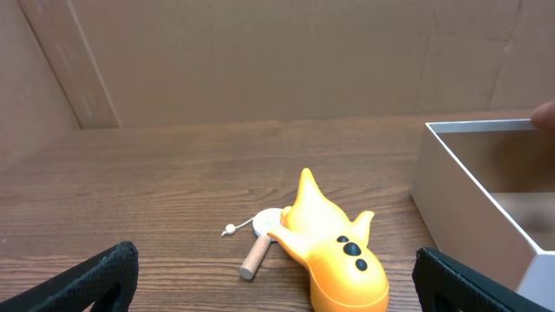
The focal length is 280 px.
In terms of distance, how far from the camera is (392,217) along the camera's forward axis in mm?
339

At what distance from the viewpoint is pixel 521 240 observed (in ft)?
0.573

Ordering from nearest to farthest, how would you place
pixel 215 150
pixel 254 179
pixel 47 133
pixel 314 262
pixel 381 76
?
pixel 314 262
pixel 254 179
pixel 215 150
pixel 381 76
pixel 47 133

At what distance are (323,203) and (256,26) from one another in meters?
0.389

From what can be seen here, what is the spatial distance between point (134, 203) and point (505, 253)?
420 millimetres

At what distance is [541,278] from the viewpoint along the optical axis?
0.174 meters

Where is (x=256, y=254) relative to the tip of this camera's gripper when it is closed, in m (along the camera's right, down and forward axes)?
(-0.022, 0.066, 0.193)

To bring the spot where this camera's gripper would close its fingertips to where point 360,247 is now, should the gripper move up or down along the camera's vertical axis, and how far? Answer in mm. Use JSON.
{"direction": "down", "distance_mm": 37}

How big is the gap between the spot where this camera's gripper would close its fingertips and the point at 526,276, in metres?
0.180

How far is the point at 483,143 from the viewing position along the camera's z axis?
326mm

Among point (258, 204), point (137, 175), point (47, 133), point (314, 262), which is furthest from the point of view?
point (47, 133)

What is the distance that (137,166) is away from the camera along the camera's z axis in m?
0.496

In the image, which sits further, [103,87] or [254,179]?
[103,87]

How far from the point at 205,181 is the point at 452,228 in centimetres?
32.8

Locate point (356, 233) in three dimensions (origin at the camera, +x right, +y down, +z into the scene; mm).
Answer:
(70, 68, 251)

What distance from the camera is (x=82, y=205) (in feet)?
1.337

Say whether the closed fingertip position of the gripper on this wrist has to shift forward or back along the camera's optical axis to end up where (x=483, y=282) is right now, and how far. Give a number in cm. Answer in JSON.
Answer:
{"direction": "back", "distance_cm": 2.7}

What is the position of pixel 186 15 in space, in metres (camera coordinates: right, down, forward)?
(-0.171, -0.265, 0.523)

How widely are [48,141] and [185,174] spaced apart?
1.257 ft

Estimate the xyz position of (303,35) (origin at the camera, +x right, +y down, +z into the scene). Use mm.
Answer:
(46, -229, 530)

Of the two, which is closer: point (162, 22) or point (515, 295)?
point (515, 295)

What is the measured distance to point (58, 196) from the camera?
43.5 centimetres

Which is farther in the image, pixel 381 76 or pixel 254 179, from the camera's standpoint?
pixel 381 76

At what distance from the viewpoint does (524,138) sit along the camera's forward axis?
0.319m

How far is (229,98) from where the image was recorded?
602 mm

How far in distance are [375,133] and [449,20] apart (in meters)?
0.238

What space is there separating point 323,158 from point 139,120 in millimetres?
440
